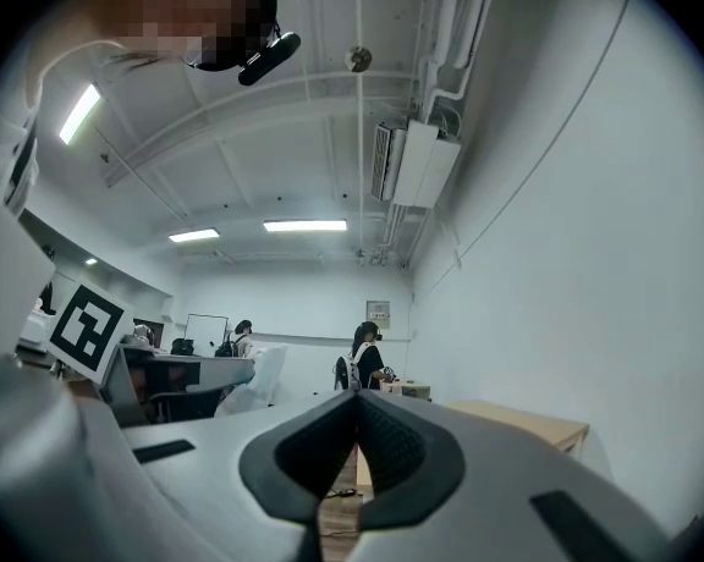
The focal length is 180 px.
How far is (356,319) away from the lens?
353.1 centimetres

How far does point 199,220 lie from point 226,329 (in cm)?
233.7

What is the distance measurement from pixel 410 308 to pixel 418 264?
892 mm

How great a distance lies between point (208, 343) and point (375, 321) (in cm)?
360.6

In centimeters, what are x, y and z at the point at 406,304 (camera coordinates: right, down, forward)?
(109.3, 47.2, 359.5)

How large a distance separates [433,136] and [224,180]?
117.13 inches

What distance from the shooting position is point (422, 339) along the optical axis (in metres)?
2.909

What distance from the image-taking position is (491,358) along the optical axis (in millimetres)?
1189

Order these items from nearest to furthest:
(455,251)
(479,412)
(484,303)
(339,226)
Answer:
1. (479,412)
2. (484,303)
3. (455,251)
4. (339,226)

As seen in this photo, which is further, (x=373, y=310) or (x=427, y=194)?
(x=373, y=310)

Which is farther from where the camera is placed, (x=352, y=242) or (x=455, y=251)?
(x=352, y=242)

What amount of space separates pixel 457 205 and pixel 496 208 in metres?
0.780

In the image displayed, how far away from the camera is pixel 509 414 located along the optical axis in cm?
72.5

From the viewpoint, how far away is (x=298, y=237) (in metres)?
3.593

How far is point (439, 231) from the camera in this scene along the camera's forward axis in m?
2.439

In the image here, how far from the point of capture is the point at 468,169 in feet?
5.389

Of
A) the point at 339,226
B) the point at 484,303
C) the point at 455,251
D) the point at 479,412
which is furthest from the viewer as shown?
the point at 339,226

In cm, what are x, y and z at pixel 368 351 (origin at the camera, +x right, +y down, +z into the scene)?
(15.8, 67.3, 168.4)

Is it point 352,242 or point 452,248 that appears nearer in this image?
point 452,248

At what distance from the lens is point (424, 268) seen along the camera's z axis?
3026 mm

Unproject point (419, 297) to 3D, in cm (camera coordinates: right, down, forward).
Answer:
(122.1, 28.8, 319.6)

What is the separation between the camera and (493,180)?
1268 mm

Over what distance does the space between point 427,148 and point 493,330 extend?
67.67 inches
